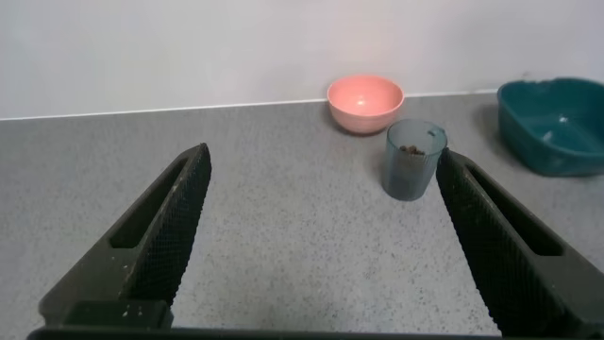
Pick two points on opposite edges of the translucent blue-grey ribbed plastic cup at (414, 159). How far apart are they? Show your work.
Actual size ≈ 12.5 cm
Opposite edges: (410, 200), (418, 120)
Size in pixels = √((418 - 410)² + (200 - 120)²) = 80 px
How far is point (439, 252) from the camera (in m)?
0.425
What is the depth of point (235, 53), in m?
0.638
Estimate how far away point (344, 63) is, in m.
0.653
